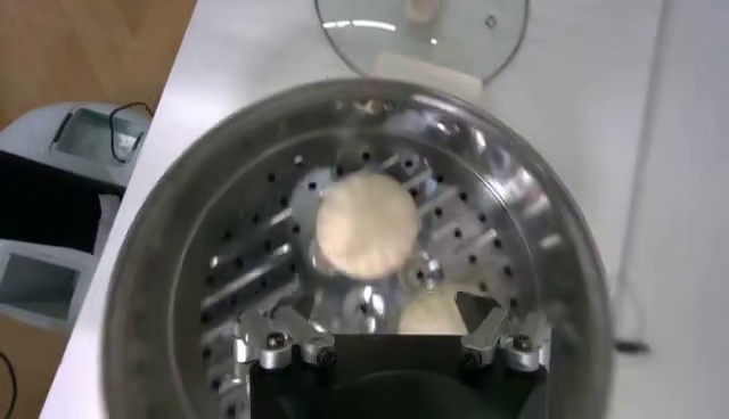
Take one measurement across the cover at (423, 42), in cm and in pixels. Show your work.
Real size ≈ 25.6 cm
Edge pixels: (328, 42), (522, 42)
Size in the image = 522 − 328 = 194 px
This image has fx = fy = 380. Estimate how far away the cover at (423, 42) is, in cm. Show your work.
Distance from the camera = focal length × real size / size in the image = 380 × 25.6 / 194 = 50.1 cm
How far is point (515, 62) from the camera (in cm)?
49.5
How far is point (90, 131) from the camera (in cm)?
100.6
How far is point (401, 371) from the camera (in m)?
0.141
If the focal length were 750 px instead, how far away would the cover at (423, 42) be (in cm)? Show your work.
Distance from the camera = focal length × real size / size in the image = 750 × 25.6 / 194 = 99.0 cm
